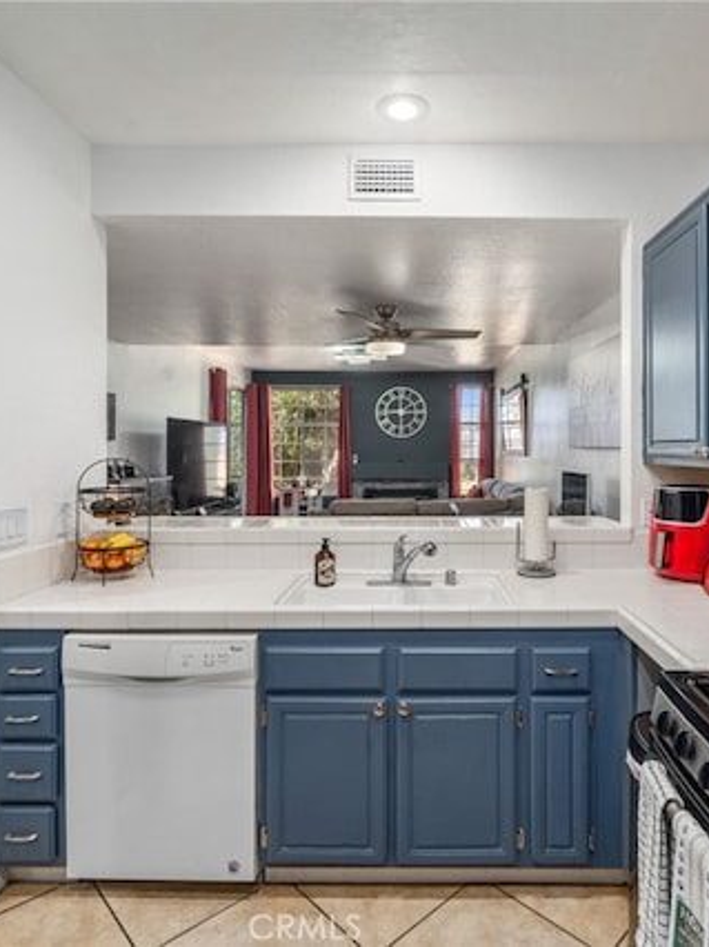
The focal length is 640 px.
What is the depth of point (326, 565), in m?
2.31
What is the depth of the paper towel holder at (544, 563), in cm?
234.8
